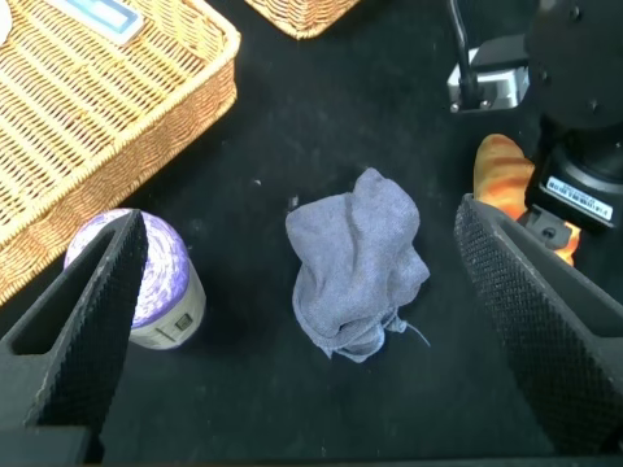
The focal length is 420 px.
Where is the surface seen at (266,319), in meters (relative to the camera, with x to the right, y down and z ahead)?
(-0.034, 0.064, 0.310)

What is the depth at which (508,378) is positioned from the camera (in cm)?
32.8

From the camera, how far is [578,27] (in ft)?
0.670

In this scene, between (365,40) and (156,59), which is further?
(365,40)

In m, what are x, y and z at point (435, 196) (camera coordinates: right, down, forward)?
(0.105, -0.032, 0.375)

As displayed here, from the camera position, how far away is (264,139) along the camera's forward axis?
0.364 metres

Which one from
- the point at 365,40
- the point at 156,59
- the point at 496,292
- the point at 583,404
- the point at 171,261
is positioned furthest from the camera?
the point at 365,40

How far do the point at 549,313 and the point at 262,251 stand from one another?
0.256m

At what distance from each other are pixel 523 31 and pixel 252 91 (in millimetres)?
302

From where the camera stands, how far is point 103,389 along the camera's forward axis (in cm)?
8.5

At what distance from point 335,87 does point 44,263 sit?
0.959 feet

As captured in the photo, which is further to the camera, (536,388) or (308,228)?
(308,228)

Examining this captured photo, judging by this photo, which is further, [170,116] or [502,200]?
[502,200]

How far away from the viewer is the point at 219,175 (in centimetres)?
34.4

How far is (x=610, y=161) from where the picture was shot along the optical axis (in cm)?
26.2

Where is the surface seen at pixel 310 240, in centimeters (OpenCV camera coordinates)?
(-0.1, 0.5, 29.3)

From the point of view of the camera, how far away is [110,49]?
36.1 cm

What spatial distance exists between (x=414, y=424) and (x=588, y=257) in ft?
0.703

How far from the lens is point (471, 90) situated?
0.272 metres

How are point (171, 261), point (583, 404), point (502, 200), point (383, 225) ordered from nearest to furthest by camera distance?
1. point (583, 404)
2. point (171, 261)
3. point (383, 225)
4. point (502, 200)

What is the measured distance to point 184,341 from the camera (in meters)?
0.294

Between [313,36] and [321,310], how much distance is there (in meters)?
0.283

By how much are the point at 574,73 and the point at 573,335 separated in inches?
7.17
